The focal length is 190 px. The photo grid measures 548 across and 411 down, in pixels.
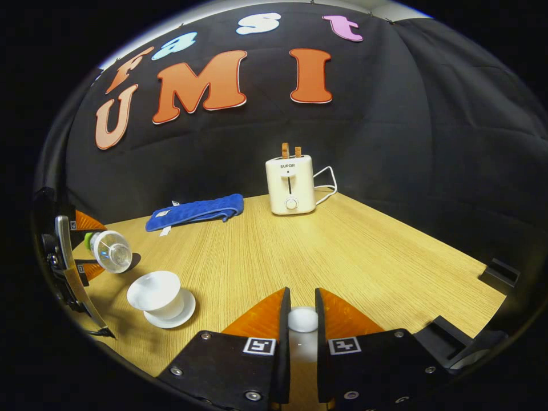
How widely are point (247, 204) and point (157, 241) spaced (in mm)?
412

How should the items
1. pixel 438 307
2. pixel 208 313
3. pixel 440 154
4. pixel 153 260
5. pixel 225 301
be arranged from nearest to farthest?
pixel 438 307 → pixel 208 313 → pixel 225 301 → pixel 153 260 → pixel 440 154

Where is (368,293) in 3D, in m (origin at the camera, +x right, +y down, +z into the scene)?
(0.126, 0.138, 0.203)

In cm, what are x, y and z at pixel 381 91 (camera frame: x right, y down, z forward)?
(50.5, -66.5, 63.4)

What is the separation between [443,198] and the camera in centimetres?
53.9

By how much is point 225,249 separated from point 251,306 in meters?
0.21

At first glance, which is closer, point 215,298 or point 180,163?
point 215,298

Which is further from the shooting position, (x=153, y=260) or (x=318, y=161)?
(x=318, y=161)

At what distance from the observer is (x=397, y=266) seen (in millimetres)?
243

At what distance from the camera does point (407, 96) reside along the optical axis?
0.53 m

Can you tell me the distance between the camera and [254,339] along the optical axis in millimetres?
66

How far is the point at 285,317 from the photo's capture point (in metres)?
0.09

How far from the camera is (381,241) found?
0.34m

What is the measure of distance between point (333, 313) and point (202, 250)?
38.9 cm

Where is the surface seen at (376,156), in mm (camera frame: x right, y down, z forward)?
(503, -288, 792)

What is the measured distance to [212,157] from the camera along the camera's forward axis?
0.77 meters

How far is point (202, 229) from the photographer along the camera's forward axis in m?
0.56

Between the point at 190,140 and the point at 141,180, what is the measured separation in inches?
12.86

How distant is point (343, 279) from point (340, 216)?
11.86 inches

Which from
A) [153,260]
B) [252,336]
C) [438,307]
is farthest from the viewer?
[153,260]

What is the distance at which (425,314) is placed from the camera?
4.99 inches

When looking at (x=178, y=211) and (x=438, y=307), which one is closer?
(x=438, y=307)

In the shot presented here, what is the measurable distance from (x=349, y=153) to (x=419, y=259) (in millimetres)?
753
